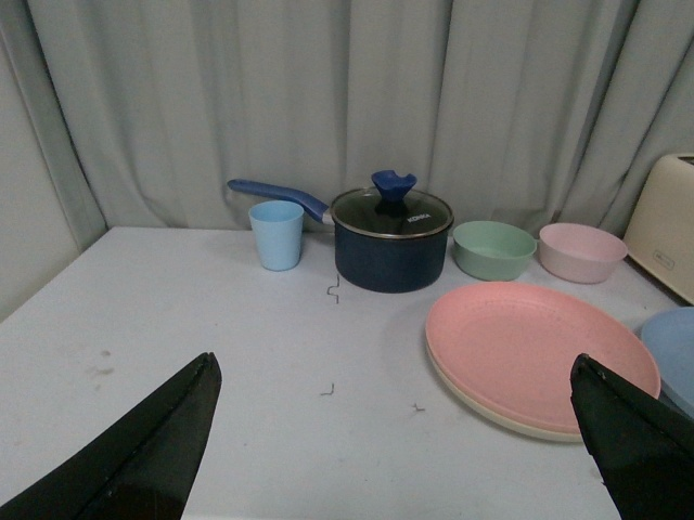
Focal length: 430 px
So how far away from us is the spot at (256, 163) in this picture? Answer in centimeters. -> about 63.9 centimeters
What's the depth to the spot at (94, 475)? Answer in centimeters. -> about 6.4 centimeters
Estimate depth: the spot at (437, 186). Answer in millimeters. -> about 664 millimeters
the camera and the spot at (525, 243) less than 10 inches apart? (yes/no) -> no
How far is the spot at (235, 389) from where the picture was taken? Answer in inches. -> about 16.9 inches
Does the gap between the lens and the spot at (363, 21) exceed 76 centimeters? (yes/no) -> no
